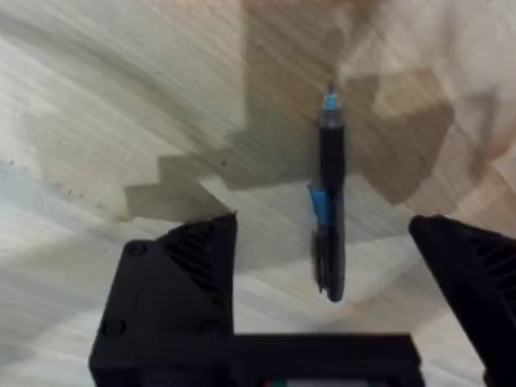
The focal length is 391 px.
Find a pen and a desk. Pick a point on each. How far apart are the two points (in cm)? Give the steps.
Pen: pixel (330, 193), depth ≈ 19.5 cm
Desk: pixel (23, 129), depth ≈ 15.7 cm
Gap in the image plane ≈ 13.5 cm
Depth gap = 19.5 − 15.7 = 3.8 cm
Straight-line distance = √(gap in the image plane² + depth gap²) = √(13.5² + 3.8²) = 14.0 cm
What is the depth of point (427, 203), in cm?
22.1
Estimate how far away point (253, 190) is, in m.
0.195
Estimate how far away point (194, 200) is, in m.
0.193
